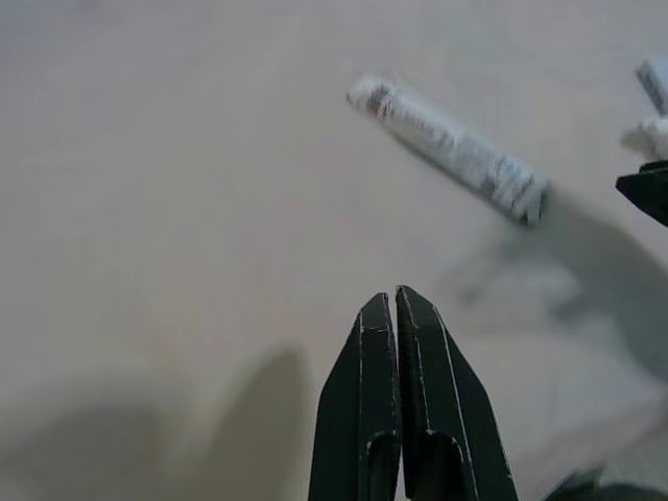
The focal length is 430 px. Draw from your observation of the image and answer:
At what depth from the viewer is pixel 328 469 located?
0.06 m

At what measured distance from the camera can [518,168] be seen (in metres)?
0.23

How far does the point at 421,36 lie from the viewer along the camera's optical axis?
314mm

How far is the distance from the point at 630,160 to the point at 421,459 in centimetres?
28.4

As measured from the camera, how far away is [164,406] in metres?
0.15

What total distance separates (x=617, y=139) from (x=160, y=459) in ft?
1.05

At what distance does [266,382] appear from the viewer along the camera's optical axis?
6.31 inches

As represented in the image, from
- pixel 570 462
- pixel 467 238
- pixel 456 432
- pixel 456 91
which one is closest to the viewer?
pixel 456 432

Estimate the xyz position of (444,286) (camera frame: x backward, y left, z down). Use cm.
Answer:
(-20.0, -5.0, 1.5)

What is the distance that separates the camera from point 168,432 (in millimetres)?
149

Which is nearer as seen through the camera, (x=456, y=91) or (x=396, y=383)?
(x=396, y=383)

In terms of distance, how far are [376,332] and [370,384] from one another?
0.56 inches

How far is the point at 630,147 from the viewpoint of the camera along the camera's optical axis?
0.28 metres

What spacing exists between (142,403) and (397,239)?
131 mm

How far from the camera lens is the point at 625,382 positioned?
192 mm

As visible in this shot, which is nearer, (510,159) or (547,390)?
(547,390)

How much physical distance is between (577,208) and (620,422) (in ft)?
0.38

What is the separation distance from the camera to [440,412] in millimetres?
67

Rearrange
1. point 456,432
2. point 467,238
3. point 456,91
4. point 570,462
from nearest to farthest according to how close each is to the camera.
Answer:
point 456,432
point 570,462
point 467,238
point 456,91

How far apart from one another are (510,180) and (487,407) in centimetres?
18.1

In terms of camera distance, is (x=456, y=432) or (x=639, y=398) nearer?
(x=456, y=432)

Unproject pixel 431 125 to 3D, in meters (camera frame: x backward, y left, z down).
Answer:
(-0.244, -0.054, -0.075)

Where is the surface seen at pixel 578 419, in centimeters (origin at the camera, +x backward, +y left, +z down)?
(-18.1, -10.4, 7.1)
